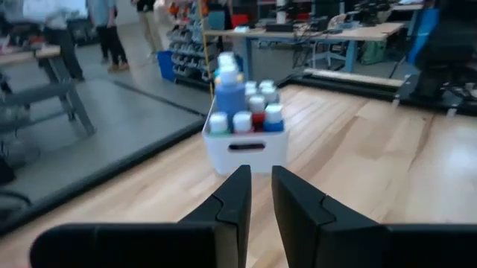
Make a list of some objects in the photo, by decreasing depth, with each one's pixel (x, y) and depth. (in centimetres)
- blue bin: [164, 58], 372.1 cm
- green bag: [373, 52], 332.9 cm
- storage rack: [194, 59], 324.5 cm
- wooden desk: [53, 50], 202.0 cm
- wooden desk: [380, 32], 183.1 cm
- bottle with white cap: [265, 83], 48.8 cm
- bottle with white cap: [250, 92], 45.6 cm
- bottle with white cap: [270, 94], 45.5 cm
- bottle with white cap: [256, 103], 41.8 cm
- wooden desk: [405, 164], 39.6 cm
- bottle with white cap: [273, 120], 38.6 cm
- white plastic bin: [261, 151], 37.6 cm
- bottle with white cap: [230, 99], 37.4 cm
- bottle with white cap: [218, 123], 36.8 cm
- bottle with white cap: [242, 120], 36.6 cm

